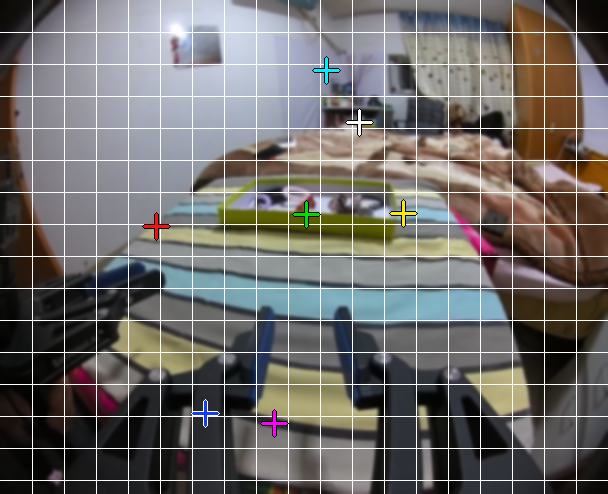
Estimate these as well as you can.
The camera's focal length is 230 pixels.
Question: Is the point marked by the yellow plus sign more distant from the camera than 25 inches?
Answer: No.

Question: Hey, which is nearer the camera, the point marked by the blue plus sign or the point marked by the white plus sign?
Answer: The point marked by the blue plus sign.

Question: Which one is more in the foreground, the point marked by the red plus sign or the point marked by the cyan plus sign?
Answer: The point marked by the red plus sign.

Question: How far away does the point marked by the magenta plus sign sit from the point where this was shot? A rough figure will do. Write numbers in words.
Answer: Five inches.

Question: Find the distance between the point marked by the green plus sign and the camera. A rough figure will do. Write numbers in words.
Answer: Thirteen inches.

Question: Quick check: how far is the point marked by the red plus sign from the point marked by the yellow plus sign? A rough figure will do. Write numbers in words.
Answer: Nineteen inches.

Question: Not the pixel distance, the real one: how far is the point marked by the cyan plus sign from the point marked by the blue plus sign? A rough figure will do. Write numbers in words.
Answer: One hundred twenty-three inches.

